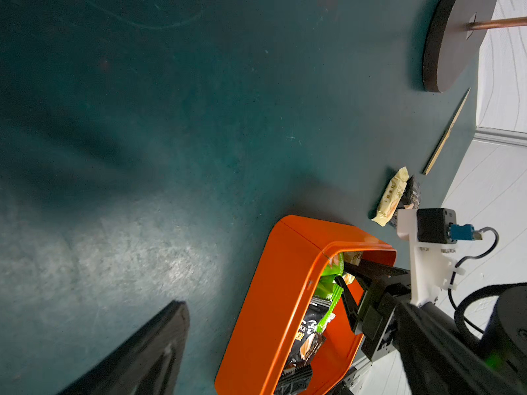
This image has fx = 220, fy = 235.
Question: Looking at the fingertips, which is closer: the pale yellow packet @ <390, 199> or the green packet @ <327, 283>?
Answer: The green packet is closer.

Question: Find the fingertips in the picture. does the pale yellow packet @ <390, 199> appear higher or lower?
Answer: In the picture, the pale yellow packet @ <390, 199> appears higher than the fingertips.

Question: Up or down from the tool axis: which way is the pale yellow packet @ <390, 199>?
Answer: The gripper should go down.

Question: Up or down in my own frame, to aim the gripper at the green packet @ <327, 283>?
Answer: The gripper should go down.

